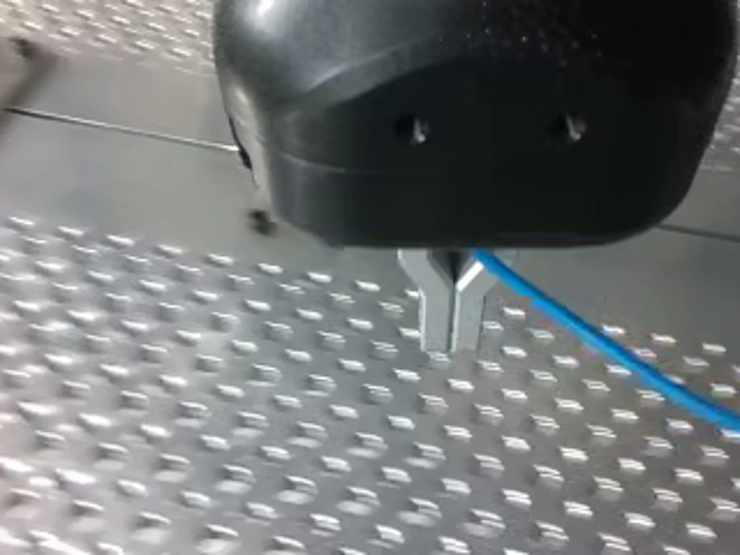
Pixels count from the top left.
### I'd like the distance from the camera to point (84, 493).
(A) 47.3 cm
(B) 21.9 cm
B

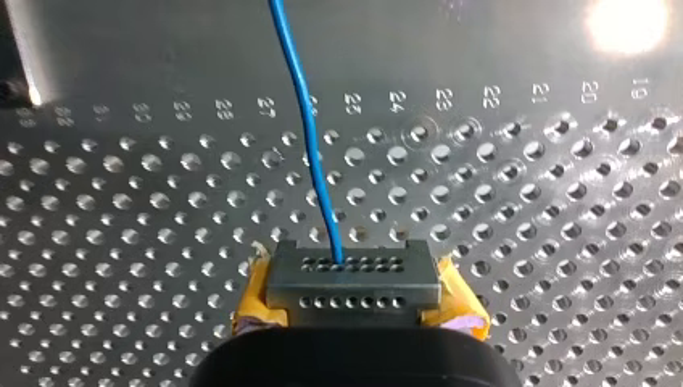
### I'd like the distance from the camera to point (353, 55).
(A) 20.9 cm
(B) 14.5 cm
A

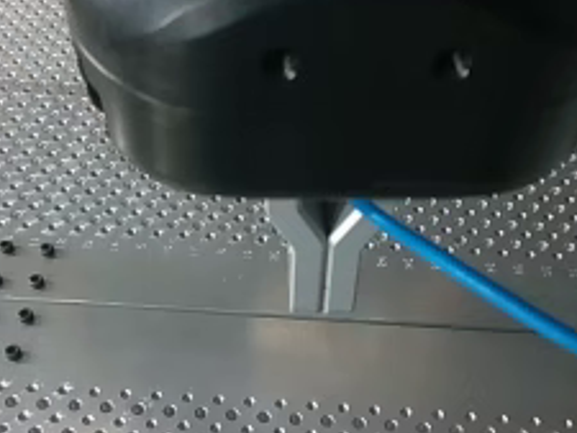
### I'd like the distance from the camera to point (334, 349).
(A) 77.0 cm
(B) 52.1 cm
B

